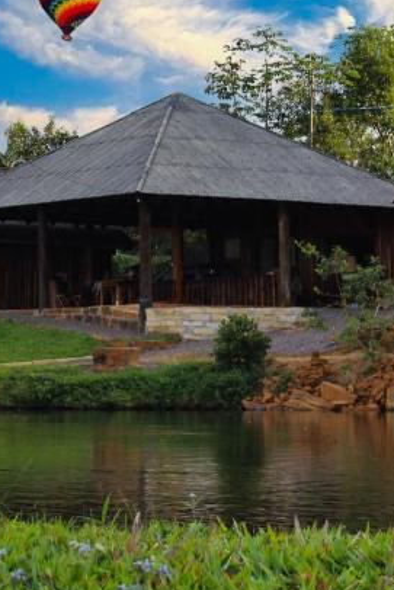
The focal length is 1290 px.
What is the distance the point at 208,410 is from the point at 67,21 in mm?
22437

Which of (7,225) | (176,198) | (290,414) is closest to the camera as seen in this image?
(290,414)

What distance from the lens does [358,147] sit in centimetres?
5875

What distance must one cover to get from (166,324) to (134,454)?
1661cm

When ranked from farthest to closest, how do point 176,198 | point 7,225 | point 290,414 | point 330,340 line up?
point 7,225, point 176,198, point 330,340, point 290,414

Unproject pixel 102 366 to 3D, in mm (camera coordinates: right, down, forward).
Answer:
(-1878, 1424, 25785)

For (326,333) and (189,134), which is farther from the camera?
(189,134)

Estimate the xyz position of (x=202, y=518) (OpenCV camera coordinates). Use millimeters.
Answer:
(47, 1802, 10569)

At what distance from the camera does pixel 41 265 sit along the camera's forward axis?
36479 mm

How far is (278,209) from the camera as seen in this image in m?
36.7

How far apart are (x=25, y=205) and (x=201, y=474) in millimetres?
23057

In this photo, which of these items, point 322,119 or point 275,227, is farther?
point 322,119

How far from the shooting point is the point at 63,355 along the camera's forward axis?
29.1m

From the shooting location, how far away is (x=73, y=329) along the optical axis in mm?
32726

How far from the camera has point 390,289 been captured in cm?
2745

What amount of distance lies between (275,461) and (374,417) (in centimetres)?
737

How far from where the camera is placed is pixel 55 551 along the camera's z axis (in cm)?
575

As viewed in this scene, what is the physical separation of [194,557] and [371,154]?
54.4 m

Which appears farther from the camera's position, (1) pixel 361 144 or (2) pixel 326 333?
(1) pixel 361 144

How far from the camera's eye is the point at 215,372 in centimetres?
2449

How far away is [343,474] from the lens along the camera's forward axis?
13.7 metres

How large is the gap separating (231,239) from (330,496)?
29551 millimetres

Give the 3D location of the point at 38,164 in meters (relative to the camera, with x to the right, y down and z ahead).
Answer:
(-4.96, -4.08, 40.31)
